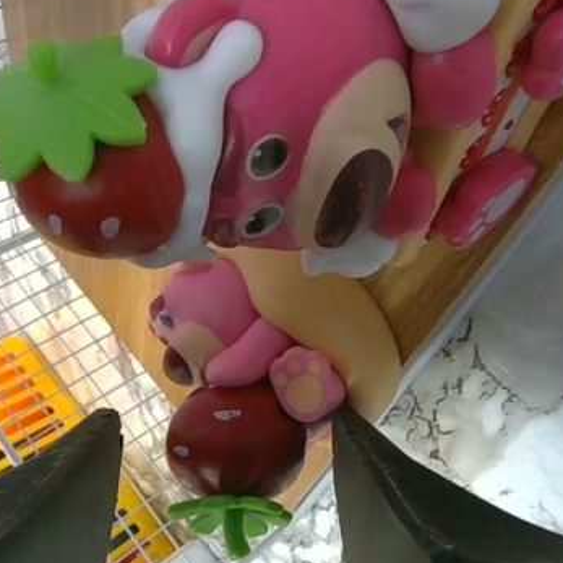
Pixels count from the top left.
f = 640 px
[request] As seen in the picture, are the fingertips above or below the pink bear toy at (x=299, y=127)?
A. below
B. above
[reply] A. below
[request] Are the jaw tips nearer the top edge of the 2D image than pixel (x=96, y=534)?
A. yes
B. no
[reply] A. yes
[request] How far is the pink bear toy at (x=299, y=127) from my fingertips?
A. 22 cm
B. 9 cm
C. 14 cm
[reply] B. 9 cm
